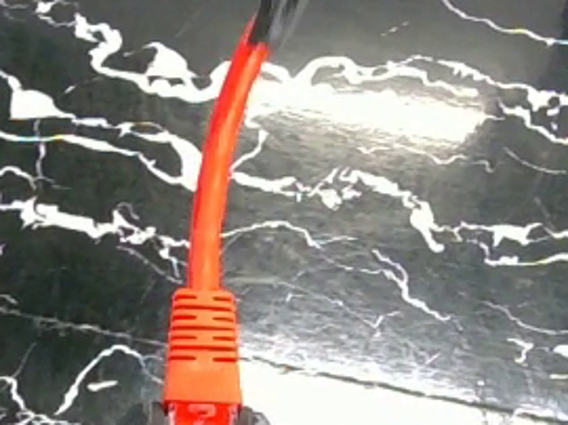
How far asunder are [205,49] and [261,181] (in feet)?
0.21

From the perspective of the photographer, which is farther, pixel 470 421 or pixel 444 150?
pixel 444 150

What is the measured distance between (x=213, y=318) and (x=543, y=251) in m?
0.26

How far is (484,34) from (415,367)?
0.516ft

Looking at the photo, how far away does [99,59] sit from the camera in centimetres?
36.4

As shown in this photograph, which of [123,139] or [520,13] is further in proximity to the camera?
[520,13]

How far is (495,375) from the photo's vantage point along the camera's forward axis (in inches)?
13.86

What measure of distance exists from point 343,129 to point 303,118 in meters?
0.02

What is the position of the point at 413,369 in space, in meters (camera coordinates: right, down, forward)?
(0.054, 0.067, 0.347)

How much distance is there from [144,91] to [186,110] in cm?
2.0

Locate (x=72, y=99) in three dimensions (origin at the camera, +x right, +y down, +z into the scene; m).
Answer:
(-0.092, -0.048, 0.357)

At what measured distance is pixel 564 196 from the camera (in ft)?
1.25

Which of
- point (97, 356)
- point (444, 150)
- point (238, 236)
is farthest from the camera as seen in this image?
point (444, 150)

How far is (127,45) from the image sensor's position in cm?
36.8

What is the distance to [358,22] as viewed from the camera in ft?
1.27

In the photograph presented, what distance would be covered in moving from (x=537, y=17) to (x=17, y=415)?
11.54 inches

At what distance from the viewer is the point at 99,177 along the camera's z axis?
35.0cm

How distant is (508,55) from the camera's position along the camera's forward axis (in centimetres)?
39.6

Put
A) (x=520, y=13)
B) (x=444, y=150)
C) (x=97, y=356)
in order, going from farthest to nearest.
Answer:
(x=520, y=13), (x=444, y=150), (x=97, y=356)

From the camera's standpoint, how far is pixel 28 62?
14.15 inches

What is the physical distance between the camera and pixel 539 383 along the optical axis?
35.4cm

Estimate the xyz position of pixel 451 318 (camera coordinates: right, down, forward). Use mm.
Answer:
(71, 46, 356)

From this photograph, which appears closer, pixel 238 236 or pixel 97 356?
pixel 97 356
